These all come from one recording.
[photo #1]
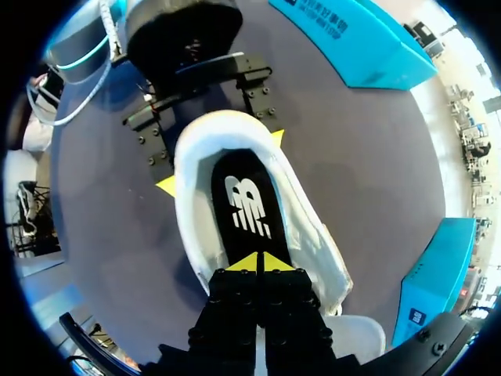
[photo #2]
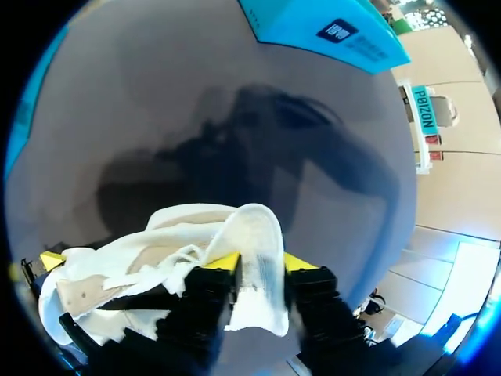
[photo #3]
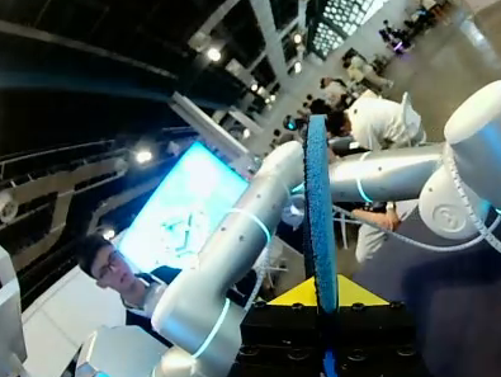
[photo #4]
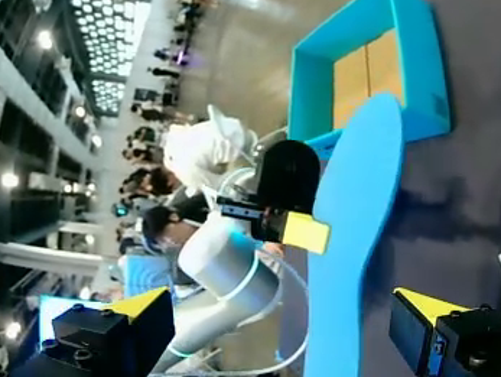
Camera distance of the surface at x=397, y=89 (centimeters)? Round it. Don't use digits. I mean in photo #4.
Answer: Fifty-nine centimetres
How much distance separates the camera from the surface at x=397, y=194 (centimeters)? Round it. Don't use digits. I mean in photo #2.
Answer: Thirty-six centimetres
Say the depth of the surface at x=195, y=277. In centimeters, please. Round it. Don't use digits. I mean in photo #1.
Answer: Seventeen centimetres
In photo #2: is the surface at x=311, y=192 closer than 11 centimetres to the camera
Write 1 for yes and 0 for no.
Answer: 0
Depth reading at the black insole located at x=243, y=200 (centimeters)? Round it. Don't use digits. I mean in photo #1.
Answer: Thirteen centimetres
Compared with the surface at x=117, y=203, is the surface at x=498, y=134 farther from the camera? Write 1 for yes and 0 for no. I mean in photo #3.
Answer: 0
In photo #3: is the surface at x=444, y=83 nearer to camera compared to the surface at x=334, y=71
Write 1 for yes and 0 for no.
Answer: 1
